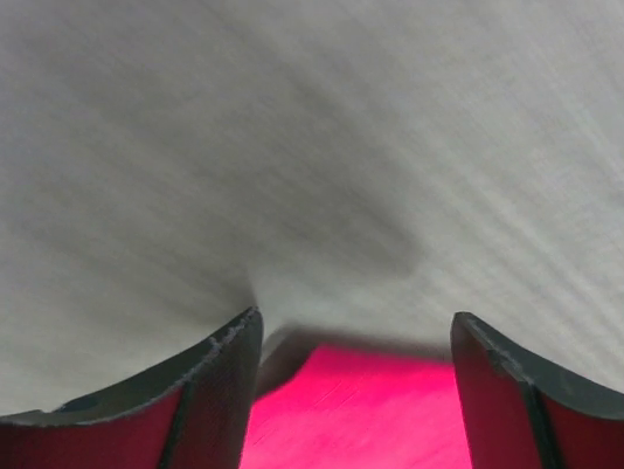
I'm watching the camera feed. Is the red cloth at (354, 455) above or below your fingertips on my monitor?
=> Below.
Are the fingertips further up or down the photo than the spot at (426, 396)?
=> Up.
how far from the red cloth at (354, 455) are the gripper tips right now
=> About 7.4 cm.
